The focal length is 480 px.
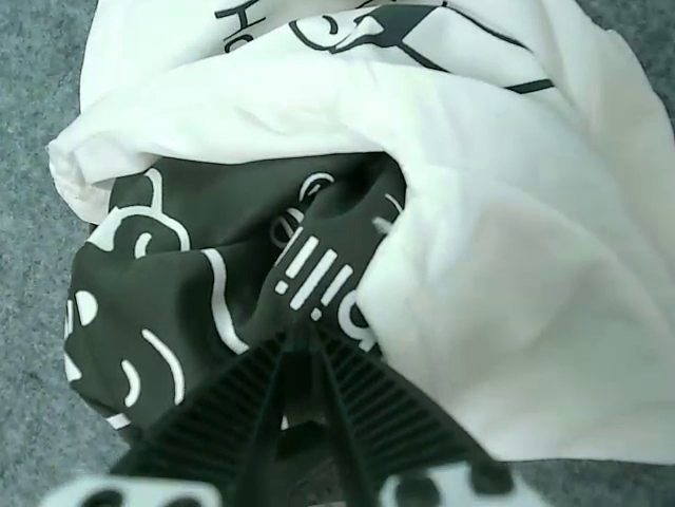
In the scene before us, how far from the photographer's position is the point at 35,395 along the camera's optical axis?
242 mm

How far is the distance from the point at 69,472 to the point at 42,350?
6.3 centimetres

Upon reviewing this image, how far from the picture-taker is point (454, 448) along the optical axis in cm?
8.4

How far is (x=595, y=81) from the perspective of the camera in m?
0.16

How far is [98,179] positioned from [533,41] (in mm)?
153

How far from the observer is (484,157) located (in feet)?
0.40

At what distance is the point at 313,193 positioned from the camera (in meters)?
0.13

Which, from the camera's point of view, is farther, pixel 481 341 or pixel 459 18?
pixel 459 18

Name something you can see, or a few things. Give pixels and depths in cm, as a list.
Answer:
- white shirt (506, 263): 12.5 cm
- black shirt (190, 275): 11.8 cm

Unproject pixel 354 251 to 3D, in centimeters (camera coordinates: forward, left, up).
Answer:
(11.8, -0.5, 0.1)

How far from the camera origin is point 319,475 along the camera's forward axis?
0.589 feet

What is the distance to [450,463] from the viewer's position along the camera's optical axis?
80 mm

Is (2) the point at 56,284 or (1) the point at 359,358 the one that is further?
(2) the point at 56,284

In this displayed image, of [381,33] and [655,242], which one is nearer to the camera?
[381,33]

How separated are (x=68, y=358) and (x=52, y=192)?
5.07 inches

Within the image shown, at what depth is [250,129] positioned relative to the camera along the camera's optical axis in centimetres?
13.3

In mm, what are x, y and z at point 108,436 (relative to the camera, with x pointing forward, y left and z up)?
(237, 113, -90)

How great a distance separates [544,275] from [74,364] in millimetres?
135
